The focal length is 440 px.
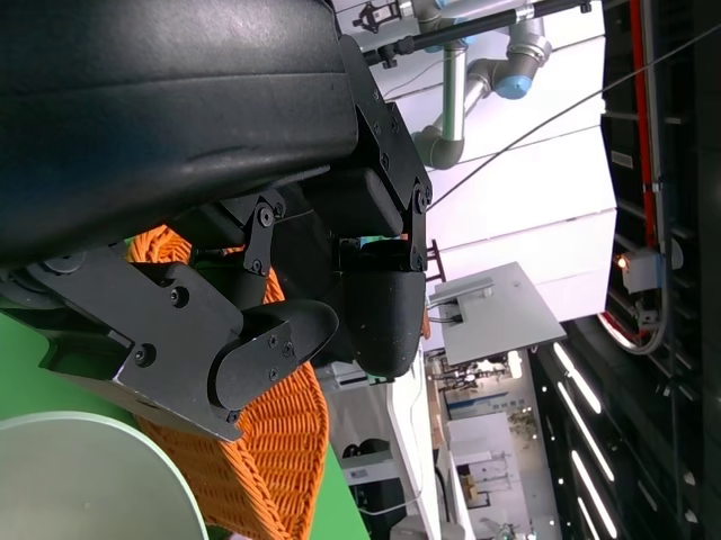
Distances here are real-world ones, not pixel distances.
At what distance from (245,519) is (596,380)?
5.997m

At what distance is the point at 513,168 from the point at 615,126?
3.791 meters

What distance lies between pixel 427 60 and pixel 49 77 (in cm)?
200.4

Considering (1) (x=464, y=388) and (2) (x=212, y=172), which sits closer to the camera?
(2) (x=212, y=172)

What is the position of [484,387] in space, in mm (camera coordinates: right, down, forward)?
(1445, 1441, 5437)

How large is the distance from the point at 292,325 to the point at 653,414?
5790mm

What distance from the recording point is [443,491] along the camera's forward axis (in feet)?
7.306

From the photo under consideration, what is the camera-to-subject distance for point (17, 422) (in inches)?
6.18

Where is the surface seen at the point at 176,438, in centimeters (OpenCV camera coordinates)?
(-14.3, 12.5, 32.6)

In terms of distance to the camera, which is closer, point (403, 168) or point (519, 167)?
point (403, 168)

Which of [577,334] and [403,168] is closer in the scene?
[403,168]

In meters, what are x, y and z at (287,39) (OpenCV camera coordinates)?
(-0.013, -0.039, 0.074)

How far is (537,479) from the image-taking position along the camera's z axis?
5434 millimetres

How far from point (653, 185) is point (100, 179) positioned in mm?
5131

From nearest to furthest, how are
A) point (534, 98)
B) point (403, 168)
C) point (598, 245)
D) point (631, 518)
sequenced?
1. point (403, 168)
2. point (534, 98)
3. point (598, 245)
4. point (631, 518)

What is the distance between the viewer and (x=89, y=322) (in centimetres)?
7.3

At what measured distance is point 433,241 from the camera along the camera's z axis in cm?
213.6

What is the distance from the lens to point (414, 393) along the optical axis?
146.9 centimetres

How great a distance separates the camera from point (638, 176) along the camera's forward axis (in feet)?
15.958

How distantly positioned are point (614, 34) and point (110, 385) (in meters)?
5.873

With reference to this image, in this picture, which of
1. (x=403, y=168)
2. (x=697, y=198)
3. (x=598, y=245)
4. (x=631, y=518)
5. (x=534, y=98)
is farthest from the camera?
(x=631, y=518)

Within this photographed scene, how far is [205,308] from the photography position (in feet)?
0.299

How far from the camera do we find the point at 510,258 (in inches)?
86.98
